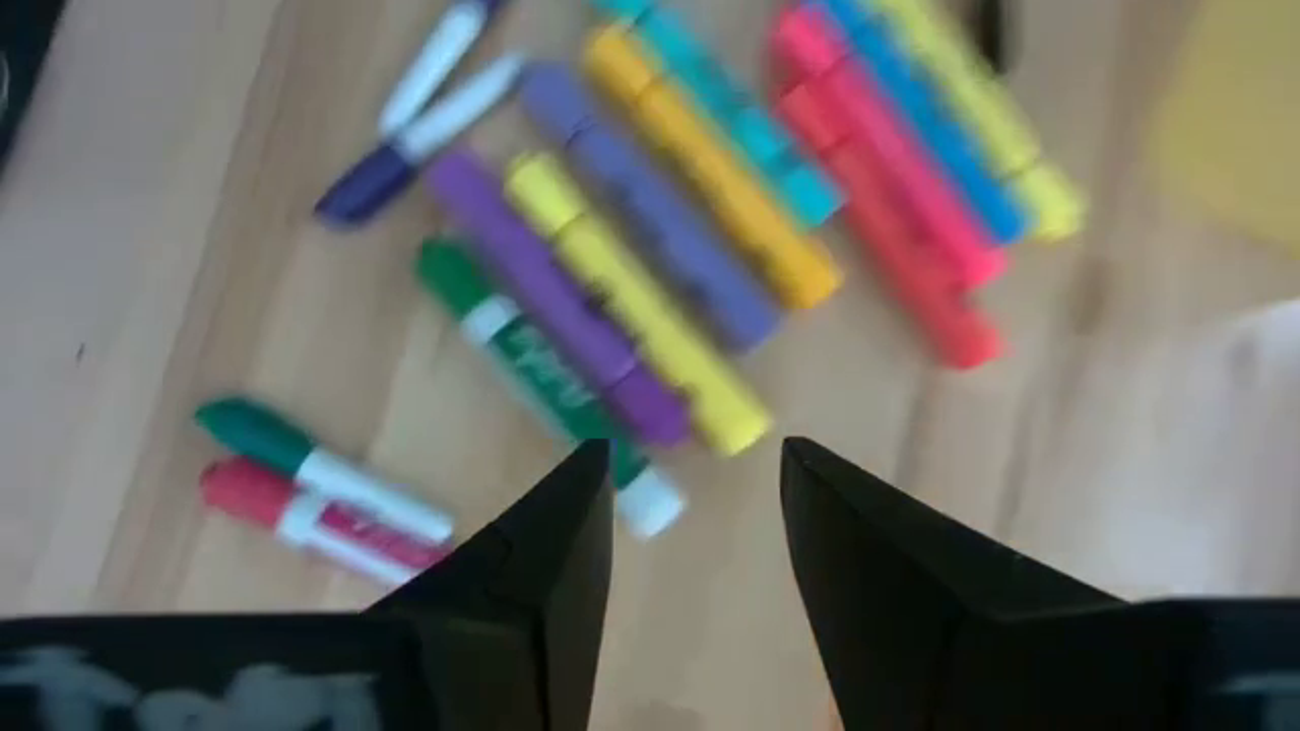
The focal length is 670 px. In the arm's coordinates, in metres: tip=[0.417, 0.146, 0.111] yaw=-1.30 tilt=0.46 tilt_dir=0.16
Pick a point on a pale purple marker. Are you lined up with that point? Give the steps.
Pale purple marker: pixel (594, 344)
Going straight down, the gripper lands at: (661, 450)
Offset right in the picture ≈ -0.022 m
Offset up in the picture ≈ 0.034 m
Picture right, in the arm's axes = (cos(yaw), sin(yaw)) = (cos(-1.30), sin(-1.30)) = (0.267, -0.964)
Picture up, in the arm's axes = (-sin(yaw), cos(yaw)) = (0.964, 0.267)
Move = offset right × picture right + offset up × picture up = -0.022 × (0.267, -0.964) + 0.034 × (0.964, 0.267) = (0.027, 0.030) m
New position = tip + move = (0.417, 0.146) + (0.027, 0.030) = (0.444, 0.176) m
Distance to move = √(0.027² + 0.030²) = 0.040 m
Lined up (within 0.02 m)? 0.040 ≥ 0.02, so no
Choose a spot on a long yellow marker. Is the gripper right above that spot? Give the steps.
Long yellow marker: pixel (728, 415)
Going straight down, the gripper lands at: (661, 450)
Offset right in the picture ≈ 0.022 m
Offset up in the picture ≈ 0.013 m
Picture right, in the arm's axes = (cos(yaw), sin(yaw)) = (cos(-1.30), sin(-1.30)) = (0.267, -0.964)
Picture up, in the arm's axes = (-sin(yaw), cos(yaw)) = (0.964, 0.267)
Move = offset right × picture right + offset up × picture up = 0.022 × (0.267, -0.964) + 0.013 × (0.964, 0.267) = (0.018, -0.018) m
New position = tip + move = (0.417, 0.146) + (0.018, -0.018) = (0.435, 0.128) m
Distance to move = √(0.018² + (-0.018)²) = 0.025 m
Lined up (within 0.02 m)? 0.025 ≥ 0.02, so no
